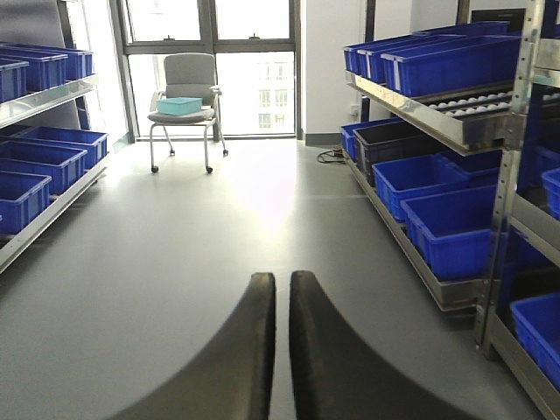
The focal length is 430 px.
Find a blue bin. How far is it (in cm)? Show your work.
Location: (421, 175)
Edge pixels: (380, 197), (446, 161)
Size in pixels = √((446 − 380)² + (197 − 161)²) = 75 px
Real size ≈ 34.9 cm
Distance = focal length × real size ÷ size in pixels = 430 × 34.9 ÷ 75 = 200.1 cm
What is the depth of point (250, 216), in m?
2.591
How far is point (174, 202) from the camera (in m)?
2.840
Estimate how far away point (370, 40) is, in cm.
298.7
